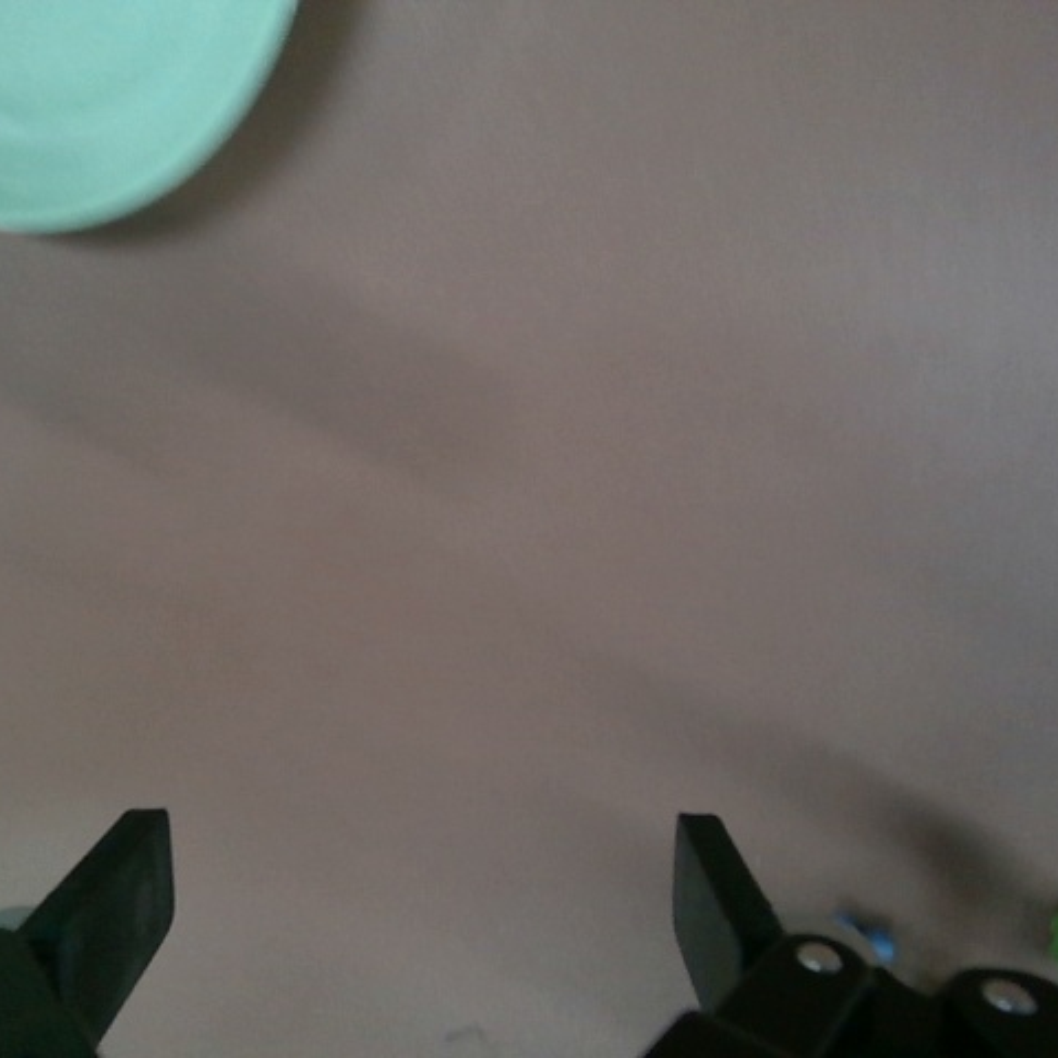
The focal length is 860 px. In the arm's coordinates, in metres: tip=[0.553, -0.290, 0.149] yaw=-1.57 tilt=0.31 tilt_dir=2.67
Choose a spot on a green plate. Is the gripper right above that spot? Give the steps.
Green plate: pixel (16, 115)
Spot straight below the gripper: (508, 558)
Error right in the image ≈ -0.153 m
Error up in the image ≈ 0.149 m
Image right, in the arm's axes = (cos(yaw), sin(yaw)) = (cos(-1.57), sin(-1.57)) = (0.001, -1.000)
Image up, in the arm's axes = (-sin(yaw), cos(yaw)) = (1.000, 0.001)
Move = error right × image right + error up × image up = -0.153 × (0.001, -1.000) + 0.149 × (1.000, 0.001) = (0.149, 0.153) m
Target = tip + move = (0.553, -0.290) + (0.149, 0.153) = (0.702, -0.137) m
Distance to move = √(0.149² + 0.153²) = 0.214 m
Lined up (within 0.02 m)? 0.214 ≥ 0.02, so no
